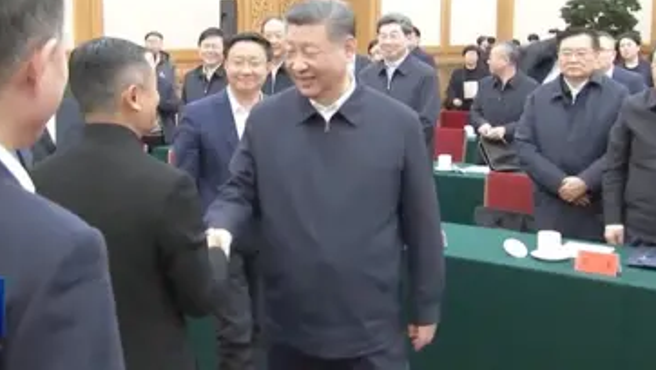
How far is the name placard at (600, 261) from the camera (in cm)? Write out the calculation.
Edges: (574, 261), (620, 264)
True span ≈ 14.6 cm
Apparent span = √((620 - 574)² + (264 - 261)²) = 46 px
Focal length ≈ 750 px
Distance from the camera = focal length · true span / apparent span = 750 · 14.6 / 46 = 238.0 cm
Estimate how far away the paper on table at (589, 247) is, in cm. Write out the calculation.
Edges: (563, 244), (614, 251)
True span ≈ 17.9 cm
Apparent span = √((614 - 563)² + (251 - 244)²) = 51 px
Distance from the camera = focal length · true span / apparent span = 750 · 17.9 / 51 = 263.2 cm
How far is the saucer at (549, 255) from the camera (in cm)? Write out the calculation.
Edges: (531, 256), (571, 253)
True span ≈ 13.9 cm
Apparent span = √((571 - 531)² + (256 - 253)²) = 40 px
Distance from the camera = focal length · true span / apparent span = 750 · 13.9 / 40 = 260.6 cm
